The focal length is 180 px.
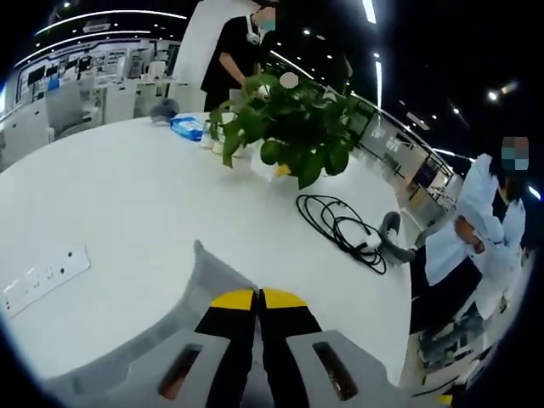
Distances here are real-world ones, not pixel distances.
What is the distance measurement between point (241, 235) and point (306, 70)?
18.444 ft

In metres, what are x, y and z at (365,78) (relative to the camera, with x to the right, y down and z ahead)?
(2.806, -3.588, 3.483)

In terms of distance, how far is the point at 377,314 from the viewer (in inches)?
11.02

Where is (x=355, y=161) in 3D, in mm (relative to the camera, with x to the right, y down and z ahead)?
(702, -349, 1234)

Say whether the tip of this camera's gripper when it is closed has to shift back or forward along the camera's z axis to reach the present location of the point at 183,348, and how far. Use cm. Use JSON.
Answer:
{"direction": "back", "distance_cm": 7.6}

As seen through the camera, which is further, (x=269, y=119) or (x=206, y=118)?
(x=206, y=118)

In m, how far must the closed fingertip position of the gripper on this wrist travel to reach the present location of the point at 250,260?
0.178

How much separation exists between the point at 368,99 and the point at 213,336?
254.90 inches

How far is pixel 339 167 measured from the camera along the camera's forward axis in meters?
0.389

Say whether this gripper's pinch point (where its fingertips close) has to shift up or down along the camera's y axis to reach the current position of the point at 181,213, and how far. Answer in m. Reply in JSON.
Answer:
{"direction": "up", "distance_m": 0.038}

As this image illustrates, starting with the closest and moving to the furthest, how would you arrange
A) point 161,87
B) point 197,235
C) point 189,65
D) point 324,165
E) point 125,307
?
point 125,307 < point 197,235 < point 324,165 < point 189,65 < point 161,87

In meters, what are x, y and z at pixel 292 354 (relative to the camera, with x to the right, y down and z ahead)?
(0.010, 0.053, 0.049)

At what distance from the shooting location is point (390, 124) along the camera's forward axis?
14.665 ft

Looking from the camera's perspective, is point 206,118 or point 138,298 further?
point 206,118

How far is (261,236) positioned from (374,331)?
31.2 cm

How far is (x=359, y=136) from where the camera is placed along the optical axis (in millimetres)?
5204

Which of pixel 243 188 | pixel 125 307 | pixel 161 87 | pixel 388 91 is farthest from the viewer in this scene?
pixel 388 91

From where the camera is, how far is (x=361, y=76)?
11.420 ft

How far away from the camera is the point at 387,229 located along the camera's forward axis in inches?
18.74

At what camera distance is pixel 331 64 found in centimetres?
357.0

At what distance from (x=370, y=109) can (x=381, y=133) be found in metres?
0.888

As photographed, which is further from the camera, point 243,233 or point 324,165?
point 324,165

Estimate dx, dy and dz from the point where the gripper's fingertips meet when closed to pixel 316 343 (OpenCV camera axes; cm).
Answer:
(2.3, 0.2, -7.2)

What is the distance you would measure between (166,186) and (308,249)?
0.335 metres

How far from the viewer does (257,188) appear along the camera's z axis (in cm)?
47.0

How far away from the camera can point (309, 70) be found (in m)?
4.011

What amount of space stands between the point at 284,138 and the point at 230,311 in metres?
0.362
